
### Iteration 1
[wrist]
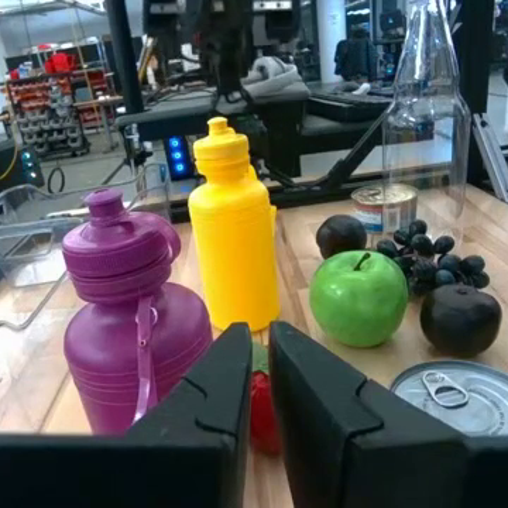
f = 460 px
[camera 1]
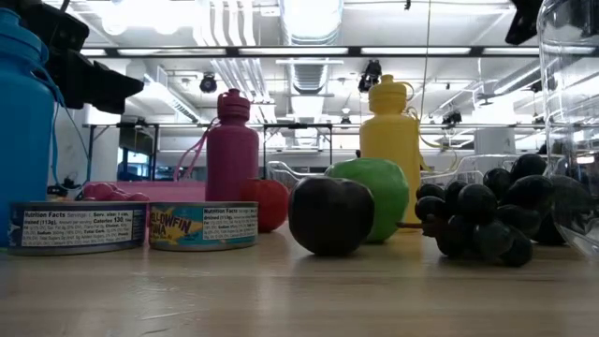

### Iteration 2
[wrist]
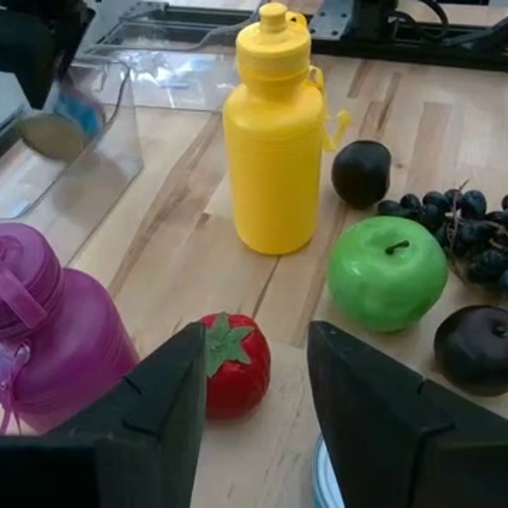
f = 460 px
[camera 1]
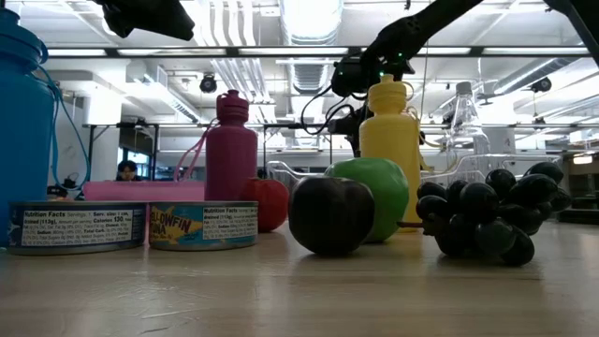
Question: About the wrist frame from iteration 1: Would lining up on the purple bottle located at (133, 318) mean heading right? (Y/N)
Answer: N

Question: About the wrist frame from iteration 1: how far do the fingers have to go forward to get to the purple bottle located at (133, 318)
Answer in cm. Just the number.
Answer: 8.2

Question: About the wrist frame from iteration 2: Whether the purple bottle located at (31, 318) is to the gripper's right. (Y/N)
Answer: N

